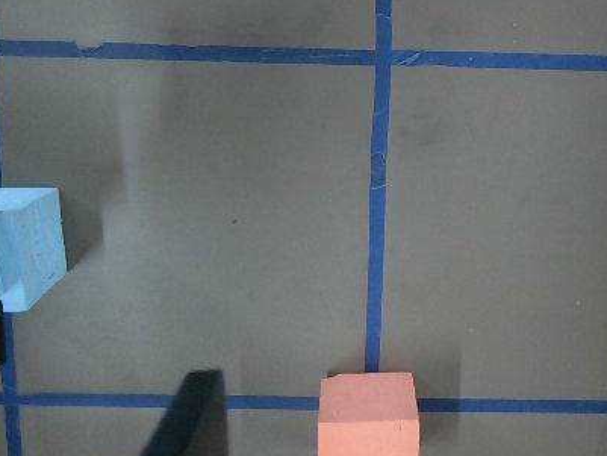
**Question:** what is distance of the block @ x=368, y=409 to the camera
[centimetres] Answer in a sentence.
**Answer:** The block @ x=368, y=409 sits about 43.9 cm away.

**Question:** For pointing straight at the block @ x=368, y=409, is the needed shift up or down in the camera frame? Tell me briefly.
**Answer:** Down in the wrist-cam view.

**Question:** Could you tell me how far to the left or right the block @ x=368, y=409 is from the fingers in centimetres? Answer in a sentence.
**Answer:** It comes to 2.2 cm to the left.

